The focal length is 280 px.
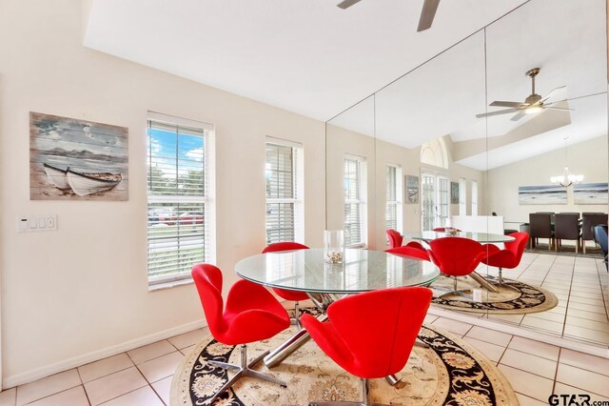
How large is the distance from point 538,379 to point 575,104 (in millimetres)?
2235

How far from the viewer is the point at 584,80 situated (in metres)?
2.32

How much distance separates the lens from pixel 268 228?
378 centimetres

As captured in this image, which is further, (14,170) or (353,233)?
(353,233)

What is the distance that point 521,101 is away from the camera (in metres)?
2.63

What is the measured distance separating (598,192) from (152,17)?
12.3ft

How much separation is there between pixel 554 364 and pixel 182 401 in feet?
9.12

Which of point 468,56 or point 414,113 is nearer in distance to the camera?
point 468,56

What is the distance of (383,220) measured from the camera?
4.09m

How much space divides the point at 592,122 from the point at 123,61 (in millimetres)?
4049

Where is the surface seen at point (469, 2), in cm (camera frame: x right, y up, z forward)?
(140, 170, 237)

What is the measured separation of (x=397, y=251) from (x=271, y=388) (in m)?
1.58

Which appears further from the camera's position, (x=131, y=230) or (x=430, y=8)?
(x=131, y=230)

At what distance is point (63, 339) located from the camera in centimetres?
221

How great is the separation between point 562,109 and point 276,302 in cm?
299

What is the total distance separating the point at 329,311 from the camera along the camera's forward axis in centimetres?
133

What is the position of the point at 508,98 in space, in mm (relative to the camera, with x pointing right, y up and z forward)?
(1985, 1013, 2711)

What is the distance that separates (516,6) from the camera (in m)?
2.59

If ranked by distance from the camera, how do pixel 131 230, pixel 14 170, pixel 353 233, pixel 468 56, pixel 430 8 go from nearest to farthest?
pixel 430 8, pixel 14 170, pixel 131 230, pixel 468 56, pixel 353 233

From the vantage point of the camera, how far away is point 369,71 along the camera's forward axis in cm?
316

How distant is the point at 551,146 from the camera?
2.56 m

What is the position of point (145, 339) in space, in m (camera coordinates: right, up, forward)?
(-1.48, -1.27, 2.59)

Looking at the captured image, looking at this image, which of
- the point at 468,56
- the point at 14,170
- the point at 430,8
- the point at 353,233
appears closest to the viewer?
the point at 430,8
